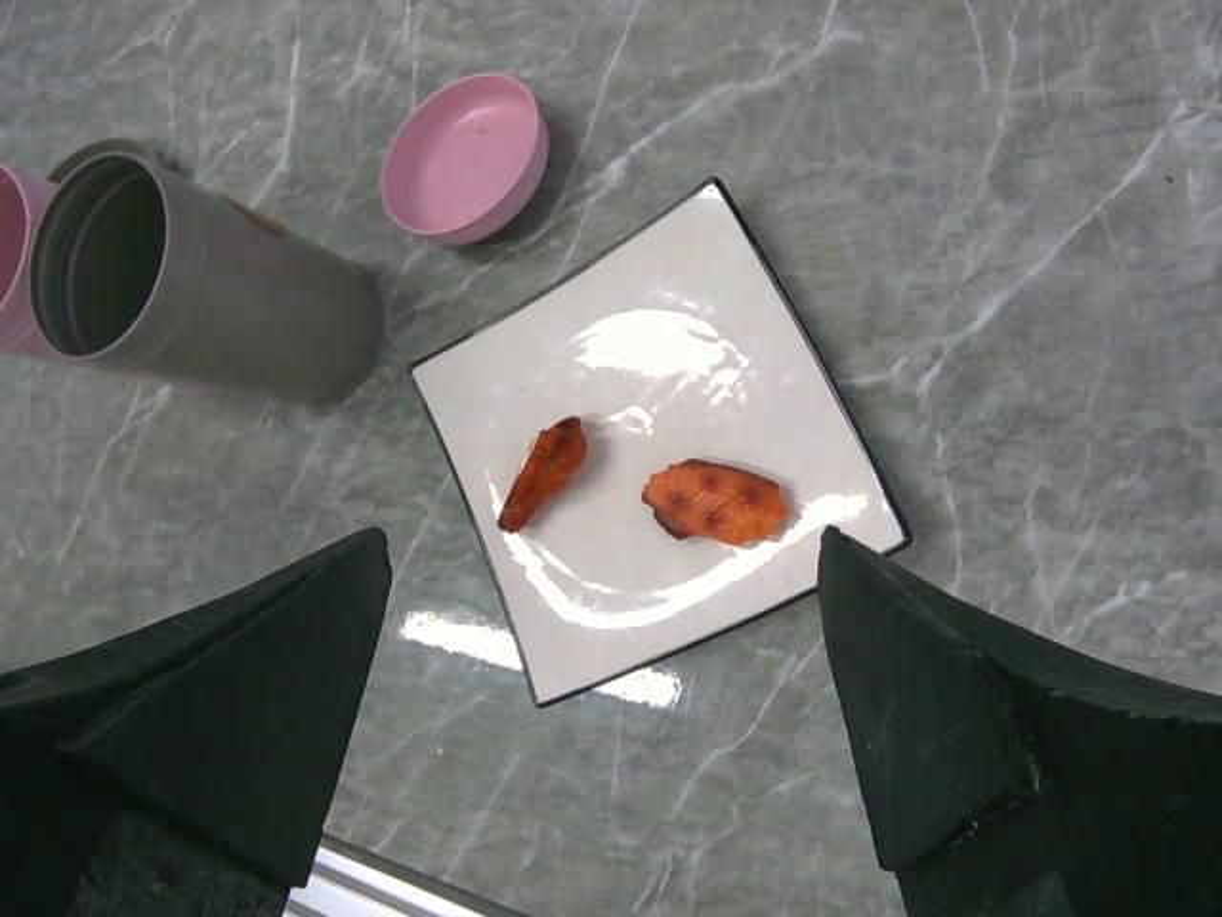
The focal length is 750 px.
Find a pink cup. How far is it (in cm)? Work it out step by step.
Location: (31, 195)
Edges: (28, 172), (28, 356)
Size in the image = 356 - 172 = 184 px
Actual size ≈ 9.9 cm
Distance = focal length · actual size / size in the image = 750 · 9.9 / 184 = 40.4 cm
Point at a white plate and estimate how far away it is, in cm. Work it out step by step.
Location: (673, 344)
Edges: (556, 284), (727, 628)
Size in the image = √((727 - 556)² + (628 - 284)²) = 384 px
Actual size ≈ 21.3 cm
Distance = focal length · actual size / size in the image = 750 · 21.3 / 384 = 41.6 cm
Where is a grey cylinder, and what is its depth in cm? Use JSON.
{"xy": [167, 281], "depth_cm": 35.1}
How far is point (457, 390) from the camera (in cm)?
44.5
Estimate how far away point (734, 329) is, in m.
0.395
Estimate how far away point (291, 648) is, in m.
0.107
